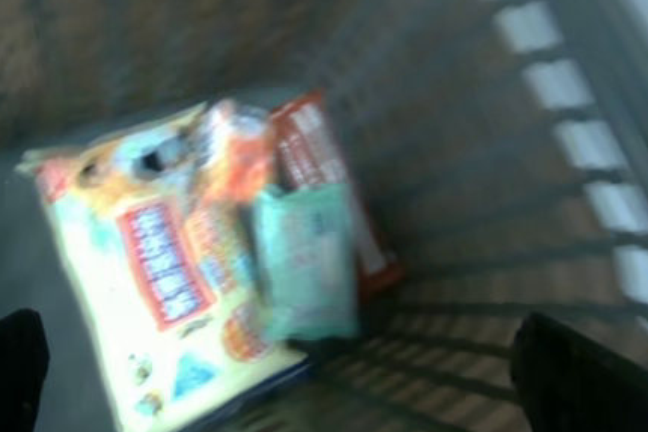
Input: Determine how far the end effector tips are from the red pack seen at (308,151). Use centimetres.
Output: 32.5 centimeters
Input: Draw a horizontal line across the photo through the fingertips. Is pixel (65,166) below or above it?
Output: above
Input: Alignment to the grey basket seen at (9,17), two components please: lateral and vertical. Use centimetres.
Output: left 12.9 centimeters and up 3.4 centimeters
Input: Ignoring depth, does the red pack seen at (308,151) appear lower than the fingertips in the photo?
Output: no
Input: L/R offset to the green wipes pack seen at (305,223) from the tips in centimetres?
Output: right 2.2 centimeters
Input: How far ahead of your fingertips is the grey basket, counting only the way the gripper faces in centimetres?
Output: 17.2 centimeters
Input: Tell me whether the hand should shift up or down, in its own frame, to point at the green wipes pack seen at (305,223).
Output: down
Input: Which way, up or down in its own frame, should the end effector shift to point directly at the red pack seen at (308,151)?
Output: down
